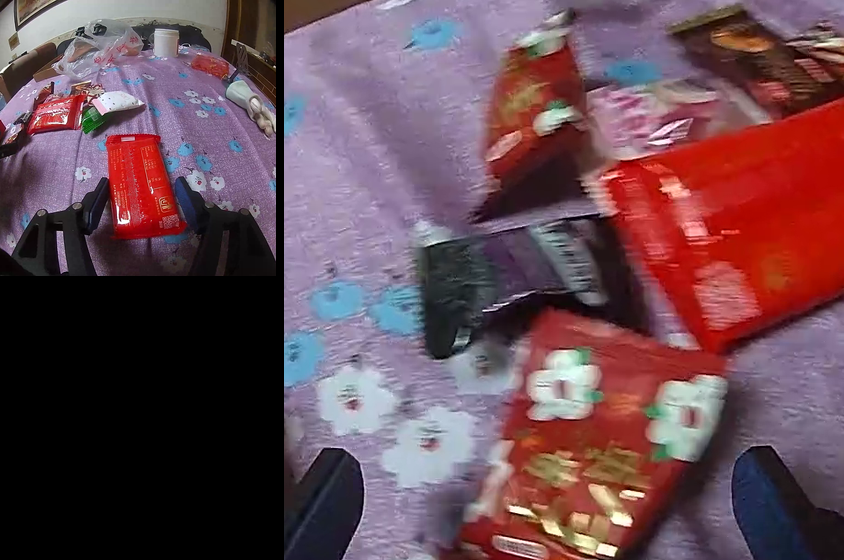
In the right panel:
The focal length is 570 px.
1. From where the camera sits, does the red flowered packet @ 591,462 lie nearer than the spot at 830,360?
Yes
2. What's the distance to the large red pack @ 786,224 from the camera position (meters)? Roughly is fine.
0.14 m
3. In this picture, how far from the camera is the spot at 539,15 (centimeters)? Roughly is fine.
24 cm
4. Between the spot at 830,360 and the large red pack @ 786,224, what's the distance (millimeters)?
38 mm
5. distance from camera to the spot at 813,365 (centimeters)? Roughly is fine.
14 cm
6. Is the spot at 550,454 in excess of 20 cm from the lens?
No
